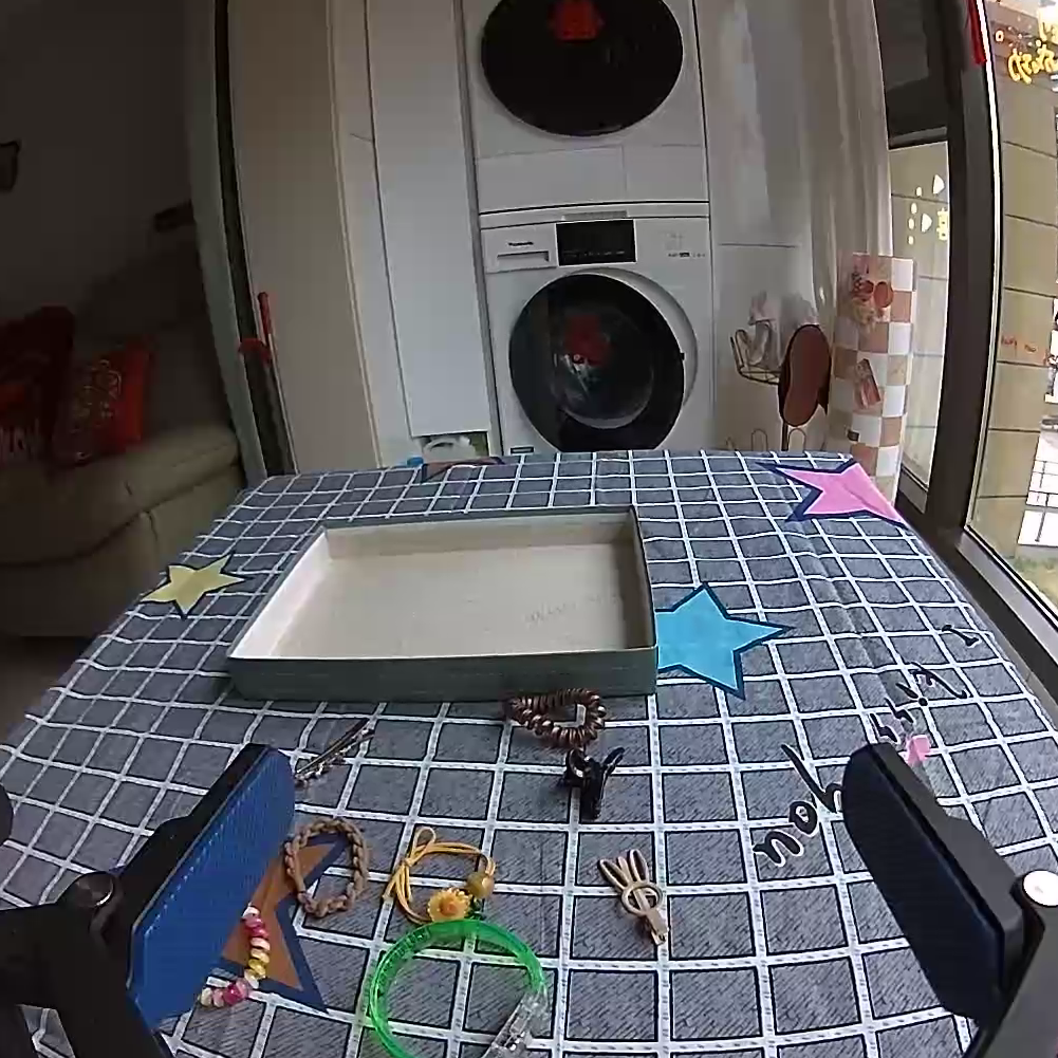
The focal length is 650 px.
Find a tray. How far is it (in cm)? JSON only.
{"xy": [435, 676], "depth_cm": 39.6}
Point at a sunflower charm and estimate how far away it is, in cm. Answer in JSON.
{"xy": [447, 908], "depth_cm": 26.1}
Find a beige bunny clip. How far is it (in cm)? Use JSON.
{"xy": [636, 891], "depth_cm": 27.3}
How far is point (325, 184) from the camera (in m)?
1.188
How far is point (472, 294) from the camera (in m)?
1.604
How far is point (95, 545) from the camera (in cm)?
115.9
